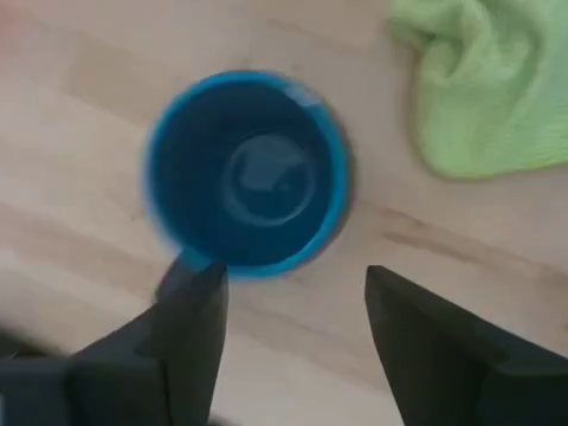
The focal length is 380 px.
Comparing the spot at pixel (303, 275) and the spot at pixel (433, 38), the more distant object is the spot at pixel (303, 275).
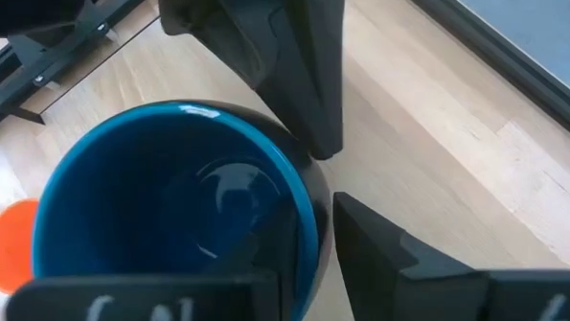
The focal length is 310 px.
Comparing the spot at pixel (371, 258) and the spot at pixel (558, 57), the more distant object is the spot at pixel (558, 57).
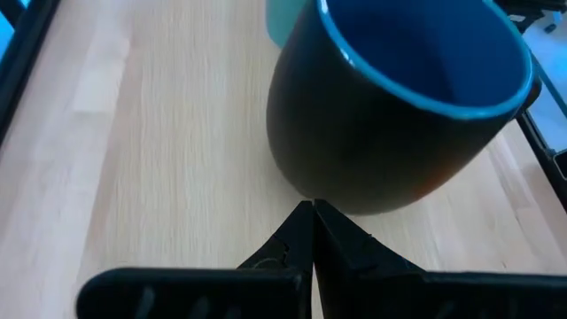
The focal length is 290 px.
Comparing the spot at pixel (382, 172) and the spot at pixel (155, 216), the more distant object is the spot at pixel (155, 216).
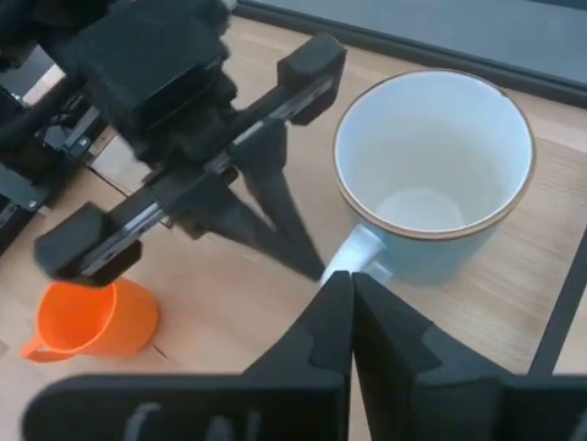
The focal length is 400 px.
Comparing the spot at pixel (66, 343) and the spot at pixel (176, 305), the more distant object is the spot at pixel (176, 305).
